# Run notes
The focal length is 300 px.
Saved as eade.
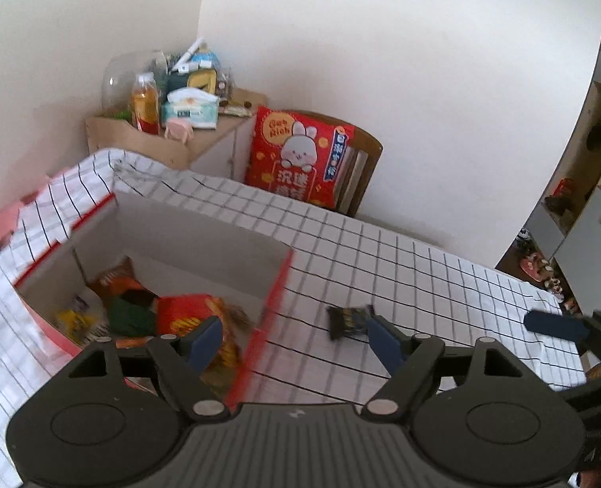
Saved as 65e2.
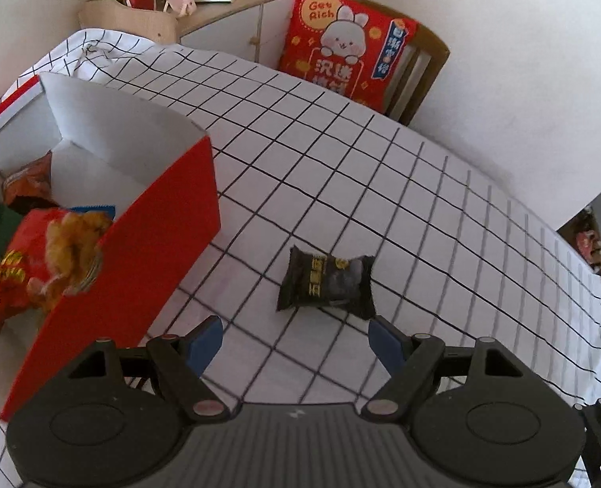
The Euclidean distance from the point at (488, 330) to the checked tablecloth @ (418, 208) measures 151 millimeters.
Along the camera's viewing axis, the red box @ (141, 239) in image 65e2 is 151 millimeters out.
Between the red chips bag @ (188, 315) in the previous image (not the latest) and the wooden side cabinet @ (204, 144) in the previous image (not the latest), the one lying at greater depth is the wooden side cabinet.
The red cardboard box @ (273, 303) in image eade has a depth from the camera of 300 millimeters.
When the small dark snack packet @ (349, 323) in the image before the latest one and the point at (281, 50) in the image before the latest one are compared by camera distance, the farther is the point at (281, 50) in the image before the latest one.
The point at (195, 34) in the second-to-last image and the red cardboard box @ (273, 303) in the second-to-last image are 1141 millimeters apart.
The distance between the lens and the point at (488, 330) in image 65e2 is 247 millimeters.
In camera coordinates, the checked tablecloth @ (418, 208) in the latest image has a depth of 304 millimeters.
